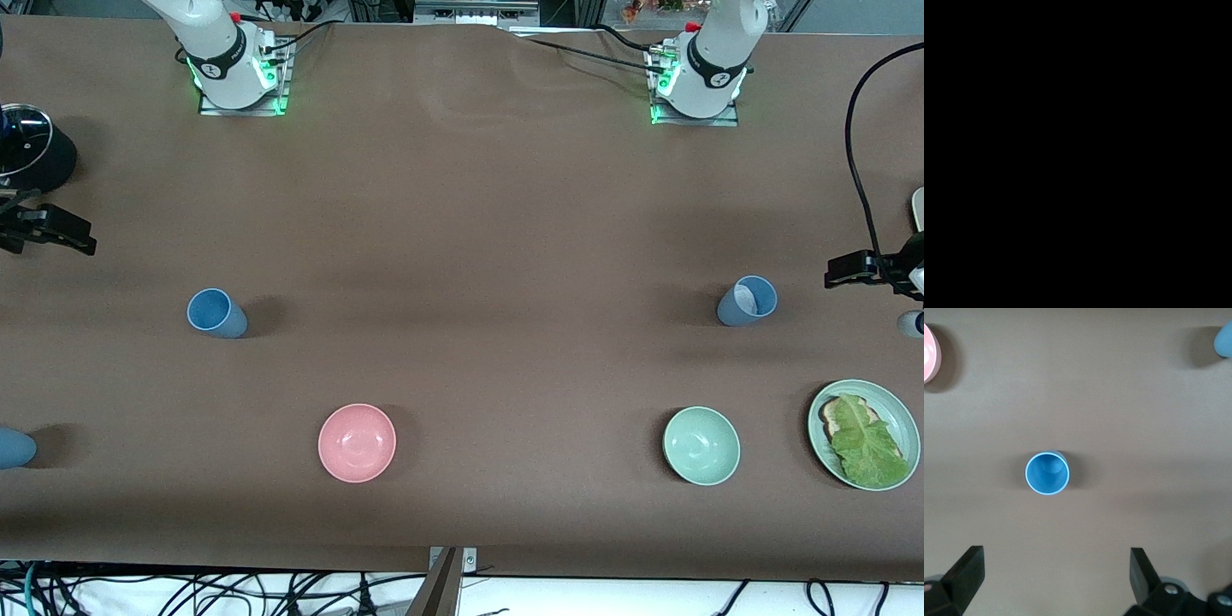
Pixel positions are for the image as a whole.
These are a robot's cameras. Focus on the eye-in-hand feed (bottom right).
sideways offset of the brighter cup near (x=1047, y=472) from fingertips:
4.8 cm left
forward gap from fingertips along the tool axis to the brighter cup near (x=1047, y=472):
39.1 cm
